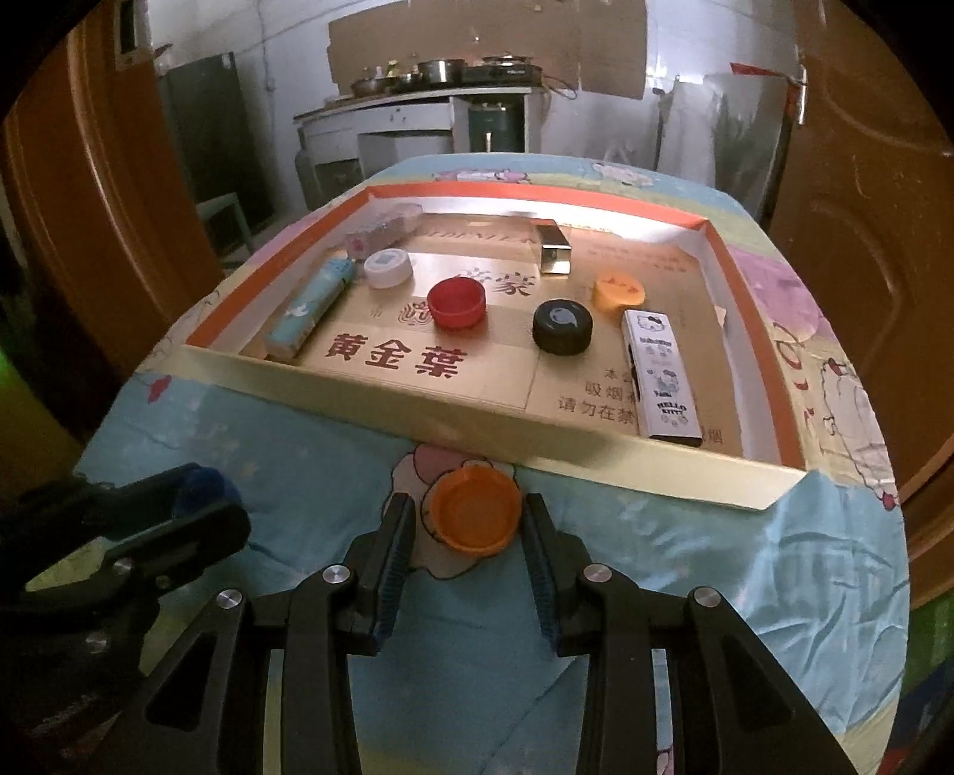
[request] Which way would a fan aimed from the white cap at (389, 267) at the black cap at (561, 321) push the air, left or right as seen by the camera?
Options: right | left
[reply] right
[request] In the camera view, does sliding the white cap at (389, 267) toward the black cap at (561, 321) mean moving it right or left?
Options: left | right
[reply] right
[request] Considering only the orange bottle cap at (475, 504) and the white cap at (389, 267), is the orange bottle cap at (475, 504) in the background or the foreground?
Options: the background | the foreground
[reply] the foreground
